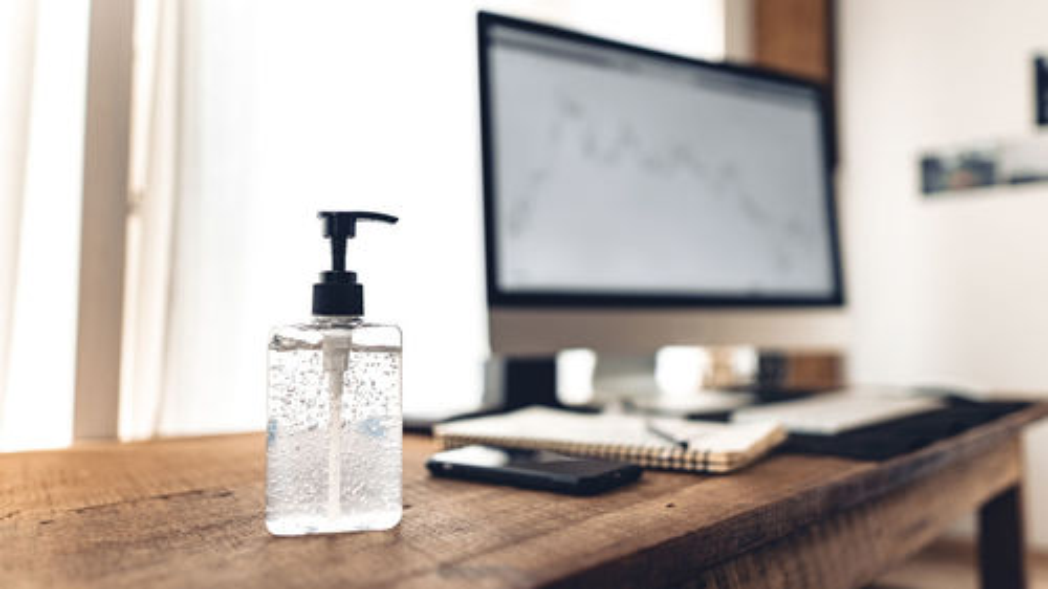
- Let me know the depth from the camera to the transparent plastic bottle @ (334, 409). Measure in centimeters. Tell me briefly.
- Roughly 60.9 cm from the viewpoint.
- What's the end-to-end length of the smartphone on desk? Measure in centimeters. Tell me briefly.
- Probably 13.6 cm.
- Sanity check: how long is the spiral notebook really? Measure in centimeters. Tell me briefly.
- Best guess, 25.0 cm.
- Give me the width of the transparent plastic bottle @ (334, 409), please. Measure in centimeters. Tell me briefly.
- I'd put it at 7.3 cm.
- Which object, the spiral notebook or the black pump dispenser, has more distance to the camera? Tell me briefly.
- The spiral notebook is the farther one.
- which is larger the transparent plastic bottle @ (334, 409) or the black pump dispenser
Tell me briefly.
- I'd go with the transparent plastic bottle.
